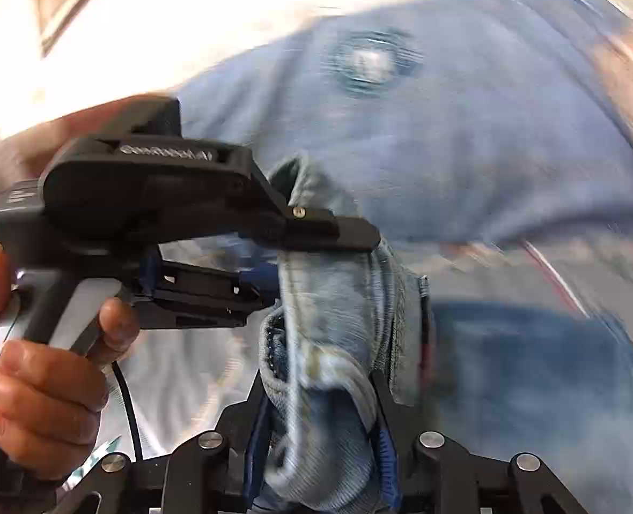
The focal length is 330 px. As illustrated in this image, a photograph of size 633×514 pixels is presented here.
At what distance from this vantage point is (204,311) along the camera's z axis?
135 mm

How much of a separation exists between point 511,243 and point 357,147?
11.10 inches

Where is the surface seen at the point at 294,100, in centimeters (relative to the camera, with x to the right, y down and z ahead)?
(-3.9, -28.4, 55.0)

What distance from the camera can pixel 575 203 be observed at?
1.206ft

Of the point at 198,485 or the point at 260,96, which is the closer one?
the point at 198,485

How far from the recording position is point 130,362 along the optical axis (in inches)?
15.67

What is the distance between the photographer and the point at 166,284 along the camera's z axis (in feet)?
0.402

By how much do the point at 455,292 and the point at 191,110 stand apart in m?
0.651

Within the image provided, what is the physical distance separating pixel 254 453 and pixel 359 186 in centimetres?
48.5

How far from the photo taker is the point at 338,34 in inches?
19.77

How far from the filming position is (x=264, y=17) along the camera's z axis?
0.729 metres

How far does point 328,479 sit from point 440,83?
534 mm

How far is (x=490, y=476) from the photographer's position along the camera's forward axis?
59mm

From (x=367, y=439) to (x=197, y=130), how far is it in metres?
0.699

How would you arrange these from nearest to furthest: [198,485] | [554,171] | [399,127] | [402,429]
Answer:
[198,485], [402,429], [554,171], [399,127]

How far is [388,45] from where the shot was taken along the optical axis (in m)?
0.470

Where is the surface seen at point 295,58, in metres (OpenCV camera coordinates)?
(-0.039, -0.374, 0.536)

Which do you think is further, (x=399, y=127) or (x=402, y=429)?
(x=399, y=127)

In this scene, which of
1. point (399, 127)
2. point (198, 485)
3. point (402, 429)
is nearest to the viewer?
point (198, 485)

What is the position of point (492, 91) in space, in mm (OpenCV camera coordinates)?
(265, -260, 409)

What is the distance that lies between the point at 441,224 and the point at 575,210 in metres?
0.217

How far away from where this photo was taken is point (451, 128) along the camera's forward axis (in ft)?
1.472

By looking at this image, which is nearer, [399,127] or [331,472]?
[331,472]
